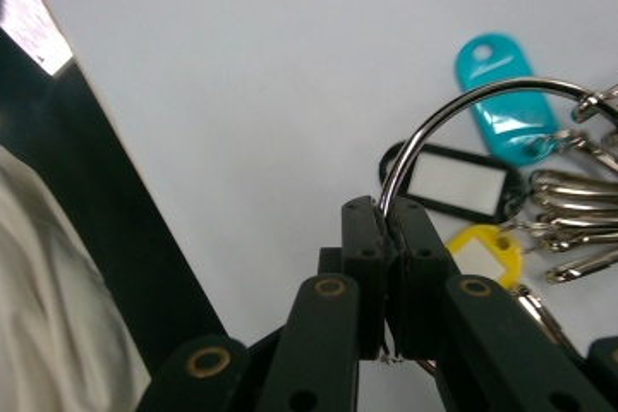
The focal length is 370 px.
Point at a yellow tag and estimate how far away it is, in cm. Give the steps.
Position in the image: (483, 248)
Edge pixels: (452, 240), (520, 263)
Apparent size = √((520 − 452)² + (263 − 240)²) = 72 px
Physical size ≈ 2.1 cm
Distance = focal length × physical size / apparent size = 370 × 2.1 / 72 = 10.8 cm
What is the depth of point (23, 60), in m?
0.361
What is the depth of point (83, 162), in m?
0.269
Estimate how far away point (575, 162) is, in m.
0.115
